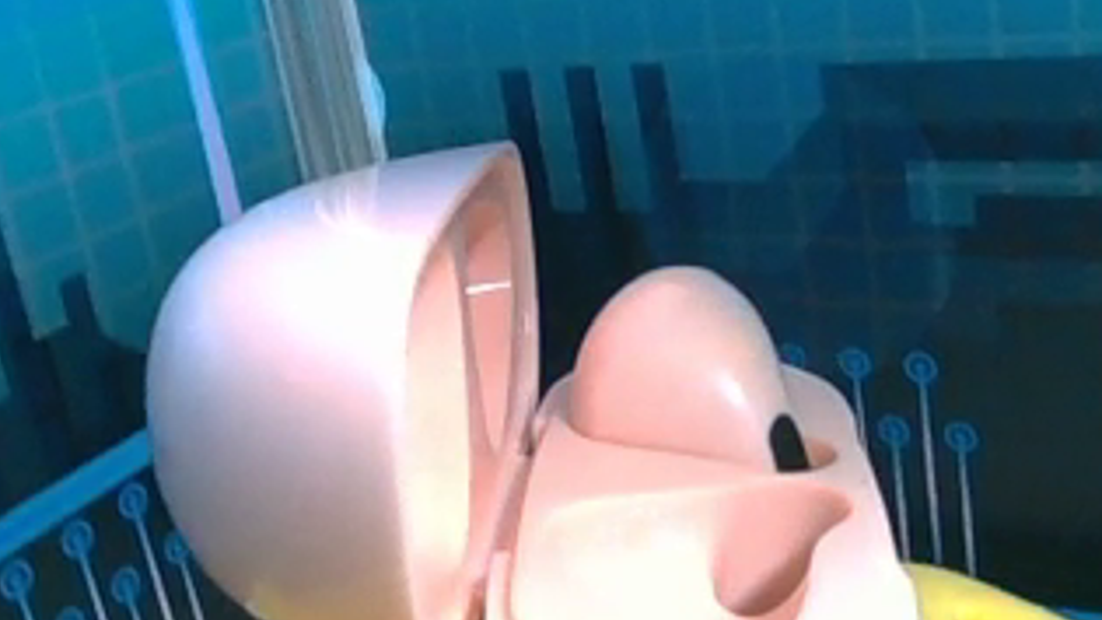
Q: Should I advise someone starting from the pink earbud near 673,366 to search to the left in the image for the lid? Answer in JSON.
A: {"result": "yes"}
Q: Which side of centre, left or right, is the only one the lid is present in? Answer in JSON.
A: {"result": "left"}
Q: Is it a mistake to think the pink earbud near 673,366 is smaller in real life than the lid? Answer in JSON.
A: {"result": "no"}
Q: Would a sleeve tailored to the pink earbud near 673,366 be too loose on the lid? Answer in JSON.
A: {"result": "no"}
